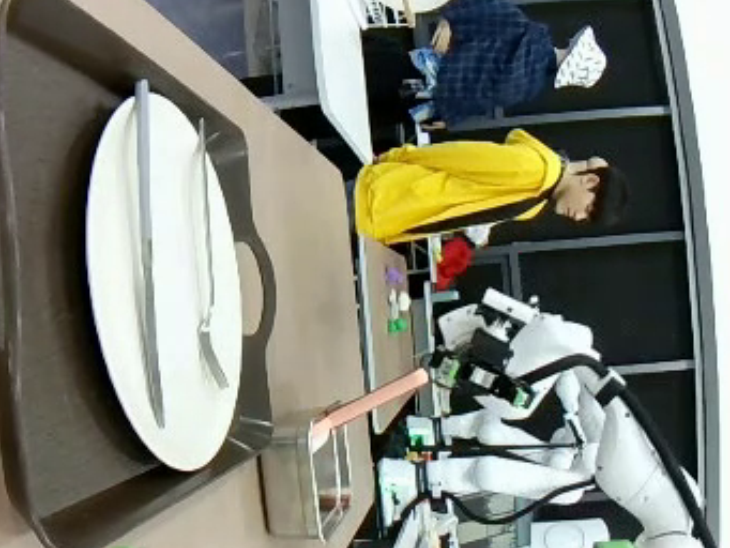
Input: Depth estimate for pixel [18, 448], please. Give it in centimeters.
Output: about 32cm
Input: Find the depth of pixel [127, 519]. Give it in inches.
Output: about 16in
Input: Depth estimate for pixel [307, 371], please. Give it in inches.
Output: about 37in
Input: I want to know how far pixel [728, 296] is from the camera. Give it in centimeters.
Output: about 430cm
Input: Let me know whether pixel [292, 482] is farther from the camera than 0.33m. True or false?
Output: true
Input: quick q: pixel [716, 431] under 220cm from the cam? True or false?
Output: false
